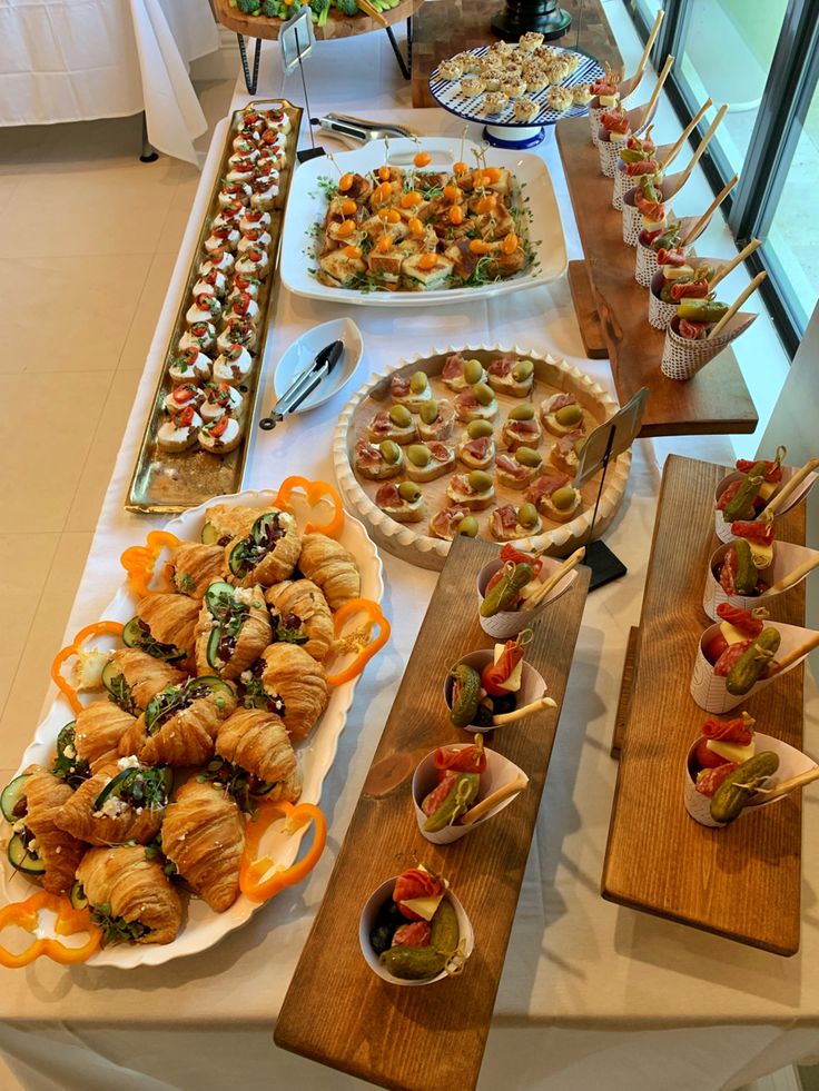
how wide would u say the paper cone cup located at x=487, y=787 is
In centimeters, please. Roughly is fine.
Somewhere near 8 centimetres.
how wide would u say the metal serving tongs located at x=358, y=129 is
In centimeters, please. Roughly is fine.
Somewhere near 4 centimetres.
how wide would u say the croissant sandwich located at x=206, y=842 is
In centimeters, please. Roughly is fine.
Somewhere near 6 centimetres.
